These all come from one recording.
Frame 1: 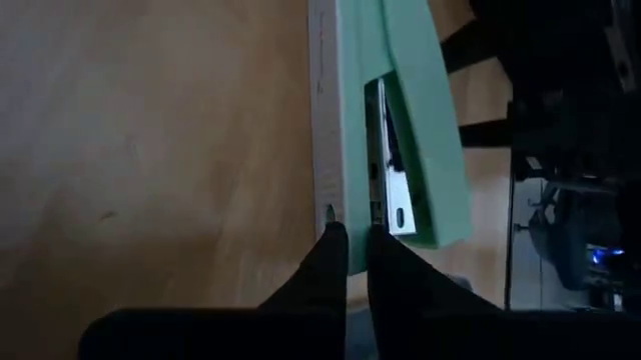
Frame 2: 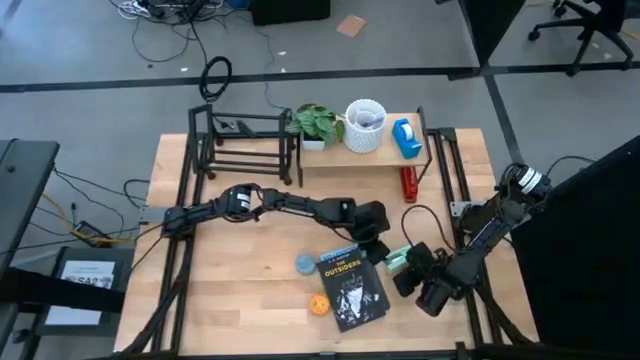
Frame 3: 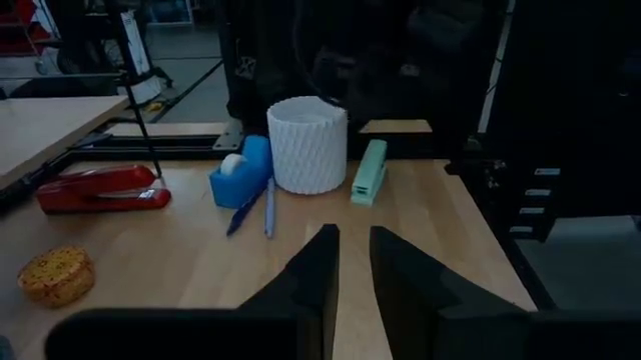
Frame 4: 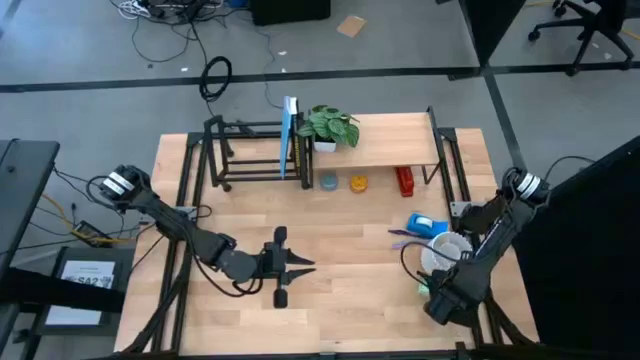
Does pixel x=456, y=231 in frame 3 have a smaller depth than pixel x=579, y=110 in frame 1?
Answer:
No.
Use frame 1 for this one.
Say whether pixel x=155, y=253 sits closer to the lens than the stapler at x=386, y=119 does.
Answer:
Yes.
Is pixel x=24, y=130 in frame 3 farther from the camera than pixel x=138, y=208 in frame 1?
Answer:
Yes.
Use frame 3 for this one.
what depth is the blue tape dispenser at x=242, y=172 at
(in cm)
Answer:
47.5 cm.
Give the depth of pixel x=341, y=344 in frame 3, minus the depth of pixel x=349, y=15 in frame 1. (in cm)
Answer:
19.7 cm.
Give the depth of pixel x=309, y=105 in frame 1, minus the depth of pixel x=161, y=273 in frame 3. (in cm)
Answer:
-26.8 cm.
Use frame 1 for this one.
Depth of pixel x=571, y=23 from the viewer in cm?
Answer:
12.5 cm.
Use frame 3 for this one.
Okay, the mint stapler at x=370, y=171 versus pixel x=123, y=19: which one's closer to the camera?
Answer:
The mint stapler at x=370, y=171.
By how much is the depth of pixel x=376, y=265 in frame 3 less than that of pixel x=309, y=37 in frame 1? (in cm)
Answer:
2.4 cm.
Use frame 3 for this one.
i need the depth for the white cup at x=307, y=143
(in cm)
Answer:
45.6 cm.
